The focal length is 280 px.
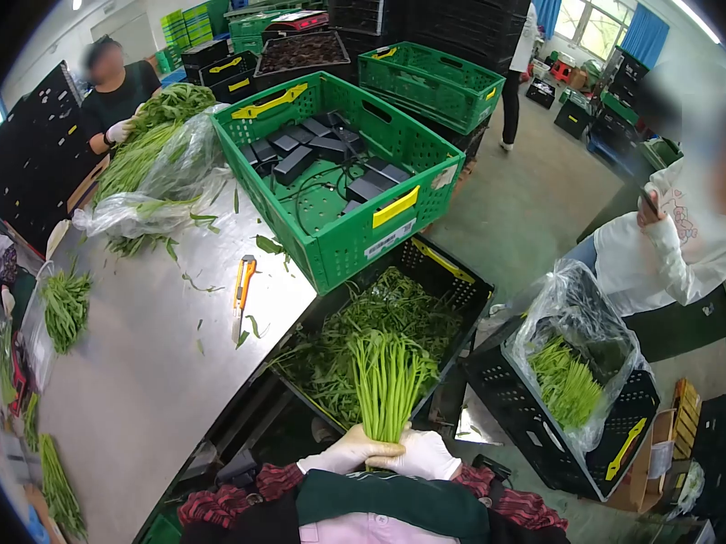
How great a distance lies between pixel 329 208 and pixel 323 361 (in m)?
0.450

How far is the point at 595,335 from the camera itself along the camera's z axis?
0.601m

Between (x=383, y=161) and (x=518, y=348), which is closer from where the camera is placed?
(x=518, y=348)

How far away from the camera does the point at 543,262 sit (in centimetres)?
162.2

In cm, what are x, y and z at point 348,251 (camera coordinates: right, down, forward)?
(-2.9, -4.0, 53.9)

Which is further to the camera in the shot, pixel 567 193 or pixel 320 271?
pixel 567 193

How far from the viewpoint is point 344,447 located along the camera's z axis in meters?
0.343

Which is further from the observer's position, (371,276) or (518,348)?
(371,276)

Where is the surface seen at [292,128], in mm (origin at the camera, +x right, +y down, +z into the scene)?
(-244, -492, 847)

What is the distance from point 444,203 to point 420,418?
98.6 cm

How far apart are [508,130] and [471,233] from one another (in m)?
1.259

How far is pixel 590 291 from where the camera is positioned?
606mm

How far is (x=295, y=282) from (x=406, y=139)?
1.522 ft

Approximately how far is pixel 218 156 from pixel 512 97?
7.812 feet

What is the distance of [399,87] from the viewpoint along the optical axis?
1.075 metres

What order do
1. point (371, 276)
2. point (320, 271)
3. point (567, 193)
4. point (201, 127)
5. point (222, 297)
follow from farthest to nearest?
point (567, 193)
point (371, 276)
point (201, 127)
point (222, 297)
point (320, 271)

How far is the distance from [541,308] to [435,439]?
1.337 feet

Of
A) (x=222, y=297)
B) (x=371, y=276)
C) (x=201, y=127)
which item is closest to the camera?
(x=222, y=297)

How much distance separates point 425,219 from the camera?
0.671m

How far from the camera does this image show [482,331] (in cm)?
85.0

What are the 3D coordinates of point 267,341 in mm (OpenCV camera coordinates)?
(-213, 152, 580)

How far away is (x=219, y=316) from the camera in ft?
1.968

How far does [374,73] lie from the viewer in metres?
1.073
